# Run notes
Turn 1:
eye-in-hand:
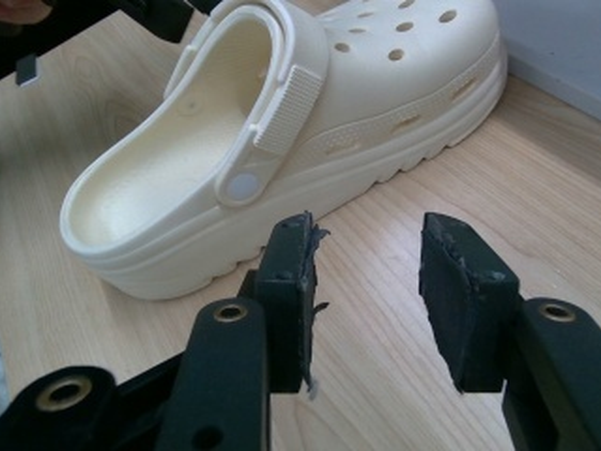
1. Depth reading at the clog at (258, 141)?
6.7 inches
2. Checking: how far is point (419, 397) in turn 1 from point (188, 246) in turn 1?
5.0 inches
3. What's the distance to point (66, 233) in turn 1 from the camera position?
8.3 inches
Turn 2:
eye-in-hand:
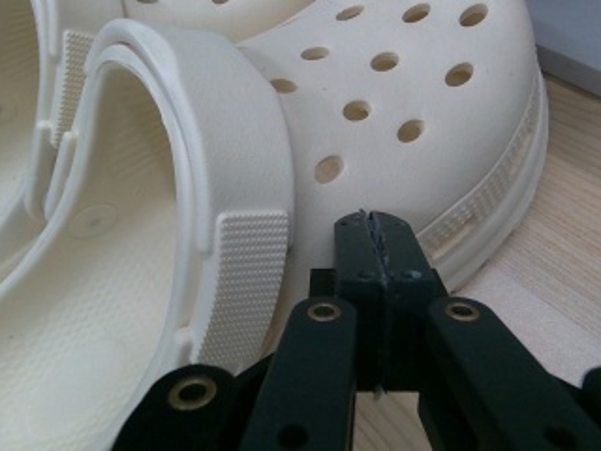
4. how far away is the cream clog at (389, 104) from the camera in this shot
5.0 inches
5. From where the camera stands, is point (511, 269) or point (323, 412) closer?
point (323, 412)
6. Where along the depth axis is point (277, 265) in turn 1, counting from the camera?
3.1 inches
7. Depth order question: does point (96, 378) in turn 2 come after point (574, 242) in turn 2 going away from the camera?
yep
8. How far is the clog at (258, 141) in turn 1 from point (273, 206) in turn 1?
1.8 inches
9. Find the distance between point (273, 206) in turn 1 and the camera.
8.2 inches
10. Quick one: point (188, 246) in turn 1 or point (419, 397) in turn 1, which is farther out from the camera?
point (188, 246) in turn 1
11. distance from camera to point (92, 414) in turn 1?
2.2 inches
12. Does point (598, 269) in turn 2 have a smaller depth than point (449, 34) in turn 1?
yep
